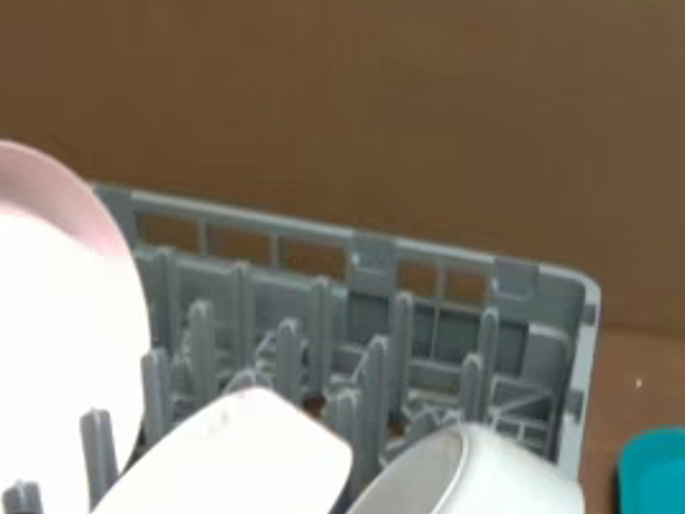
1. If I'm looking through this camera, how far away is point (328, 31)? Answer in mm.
I'd estimate 617 mm.
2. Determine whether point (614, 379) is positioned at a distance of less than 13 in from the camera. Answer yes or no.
No
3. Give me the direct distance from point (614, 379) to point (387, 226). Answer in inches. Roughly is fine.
It's about 8 in.
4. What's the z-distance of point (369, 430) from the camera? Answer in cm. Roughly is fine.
Point (369, 430) sits about 48 cm away.
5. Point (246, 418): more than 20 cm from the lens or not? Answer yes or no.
Yes
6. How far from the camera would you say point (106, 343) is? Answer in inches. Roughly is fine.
I'd say 18 in.
